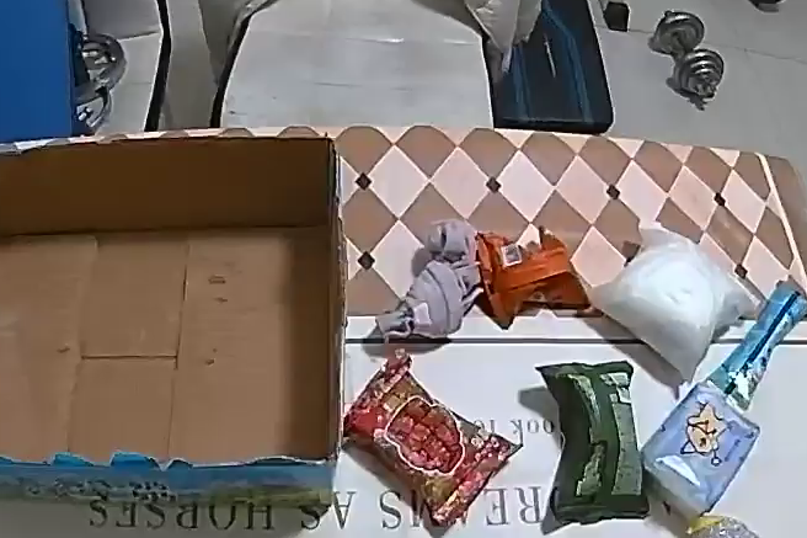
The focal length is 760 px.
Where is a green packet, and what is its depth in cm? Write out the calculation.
Location: (602, 483)
Edge pixels: (585, 364), (601, 519)
Size in pixels = √((601 − 585)² + (519 − 364)²) = 156 px
Physical size ≈ 11.6 cm
Distance from the camera = focal length × physical size / size in pixels = 760 × 11.6 / 156 = 56.5 cm
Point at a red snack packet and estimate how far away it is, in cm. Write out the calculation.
Location: (444, 456)
Edge pixels: (361, 390), (481, 489)
Size in pixels = √((481 − 361)² + (489 − 390)²) = 156 px
Physical size ≈ 11.2 cm
Distance from the camera = focal length × physical size / size in pixels = 760 × 11.2 / 156 = 54.6 cm
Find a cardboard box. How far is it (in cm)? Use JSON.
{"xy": [96, 317], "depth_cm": 58.6}
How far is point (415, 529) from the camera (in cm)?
53.2
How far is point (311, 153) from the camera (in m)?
0.55
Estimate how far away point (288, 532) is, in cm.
52.7
